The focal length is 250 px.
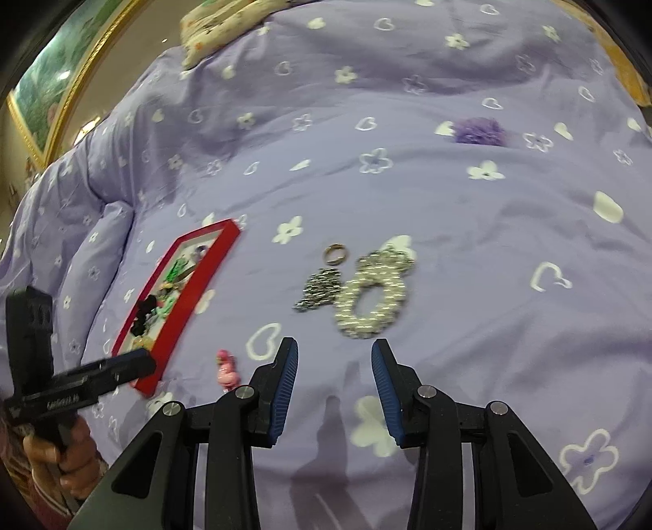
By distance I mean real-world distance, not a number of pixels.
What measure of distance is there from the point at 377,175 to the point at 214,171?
1.440 ft

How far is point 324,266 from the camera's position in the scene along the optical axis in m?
0.245

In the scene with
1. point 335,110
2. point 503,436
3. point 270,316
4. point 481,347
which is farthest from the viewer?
point 335,110

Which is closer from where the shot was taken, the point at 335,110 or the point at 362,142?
the point at 362,142

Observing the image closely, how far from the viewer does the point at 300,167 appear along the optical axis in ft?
1.251

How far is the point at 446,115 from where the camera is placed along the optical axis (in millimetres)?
314

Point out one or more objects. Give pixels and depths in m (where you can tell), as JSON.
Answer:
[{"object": "ring", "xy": [335, 253]}, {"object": "silver charm", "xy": [321, 287], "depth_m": 0.228}, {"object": "beaded scrunchie", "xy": [373, 299], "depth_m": 0.196}]

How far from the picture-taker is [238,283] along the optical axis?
290 millimetres

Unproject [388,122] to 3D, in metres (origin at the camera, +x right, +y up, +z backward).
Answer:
(0.098, 0.269, -0.359)

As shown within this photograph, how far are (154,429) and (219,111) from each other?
0.639 metres

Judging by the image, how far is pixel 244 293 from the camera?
0.272 m

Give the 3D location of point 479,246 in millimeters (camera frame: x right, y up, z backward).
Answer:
(122, 28, -179)

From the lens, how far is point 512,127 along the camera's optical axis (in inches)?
9.72

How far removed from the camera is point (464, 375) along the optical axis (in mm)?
118

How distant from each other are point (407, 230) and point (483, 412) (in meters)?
0.184

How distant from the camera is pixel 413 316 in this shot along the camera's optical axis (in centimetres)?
17.0

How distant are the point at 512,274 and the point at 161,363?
0.379 meters

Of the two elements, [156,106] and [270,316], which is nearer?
[270,316]
